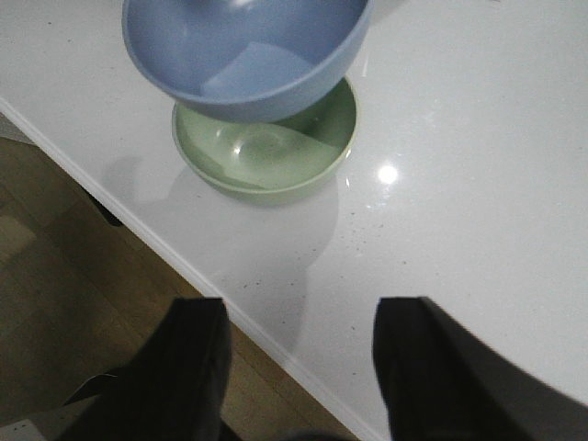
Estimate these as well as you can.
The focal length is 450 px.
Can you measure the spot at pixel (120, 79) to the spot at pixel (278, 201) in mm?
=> 214
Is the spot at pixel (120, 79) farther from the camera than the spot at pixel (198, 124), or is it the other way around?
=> spot at pixel (120, 79)
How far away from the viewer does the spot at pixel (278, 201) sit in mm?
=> 315
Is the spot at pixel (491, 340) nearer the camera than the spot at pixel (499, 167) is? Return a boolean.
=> true
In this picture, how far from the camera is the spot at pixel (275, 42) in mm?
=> 300
